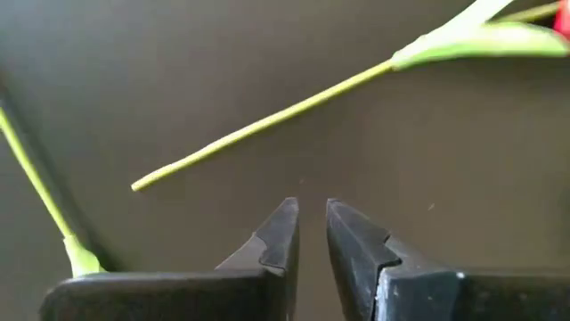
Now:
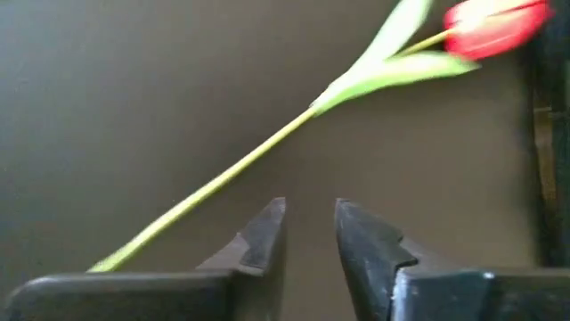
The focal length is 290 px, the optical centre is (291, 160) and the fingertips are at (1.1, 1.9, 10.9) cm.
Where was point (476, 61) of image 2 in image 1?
out of view
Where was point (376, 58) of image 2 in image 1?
[471, 20]
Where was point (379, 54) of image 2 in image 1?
[477, 18]
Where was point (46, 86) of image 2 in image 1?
out of view
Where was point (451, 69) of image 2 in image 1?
[549, 47]
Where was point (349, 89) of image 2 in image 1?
[436, 48]
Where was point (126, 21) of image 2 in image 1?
out of view
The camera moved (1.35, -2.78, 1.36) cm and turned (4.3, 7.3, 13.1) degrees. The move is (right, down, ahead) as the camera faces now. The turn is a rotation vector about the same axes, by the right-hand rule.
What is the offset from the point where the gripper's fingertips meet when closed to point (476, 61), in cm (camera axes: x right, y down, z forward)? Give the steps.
In image 1: out of view, so can't triangulate
Depth ~ 19.8 cm
Right of the camera ~ 12.8 cm
Down from the camera ~ -6.8 cm
Offset = (right, down, depth) - fingertips = (12.8, -6.8, 19.8) - (1.1, 1.9, 10.9) = (11.7, -8.7, 8.9) cm
Would the fingertips close on that exact spot? no
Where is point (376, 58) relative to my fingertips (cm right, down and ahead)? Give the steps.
In image 1: (471, 20)
Lens distortion: small
Without the rotation = (471, 20) rotated by (-4.3, -7.3, -13.1) degrees = (389, 24)
Disparity in y = 24 - 58 = -34 px
Pixels from centre = 24 - 160 = -136 px
Depth = (focal length * move down - pixels from centre * move ahead) / disparity = (290 * (-2.78) - (-136) * 1.36) / (-34) = (-806.2 - (-184.96)) / (-34) = -621.24 / (-34) = 18.3 cm
Right of the camera = (x - centre x) * depth / focal length = (376 - 291) * 18.3 / 290 = 5.4 cm
Down from the camera = (y - centre y) * depth / focal length = (58 - 160) * 18.3 / 290 = -6.4 cm
Offset = (right, down, depth) - fingertips = (5.4, -6.4, 18.3) - (1.1, 1.9, 10.9) = (4.3, -8.3, 7.4) cm
Would the fingertips close on that exact spot? no
